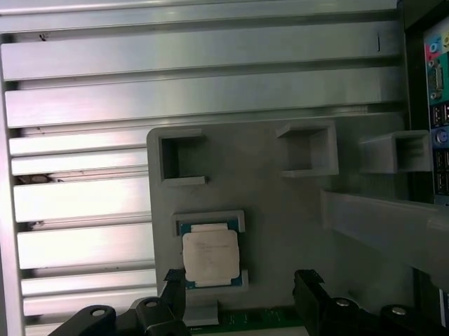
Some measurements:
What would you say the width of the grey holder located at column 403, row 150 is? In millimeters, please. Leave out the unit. 29
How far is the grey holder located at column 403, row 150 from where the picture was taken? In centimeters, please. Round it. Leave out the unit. 21
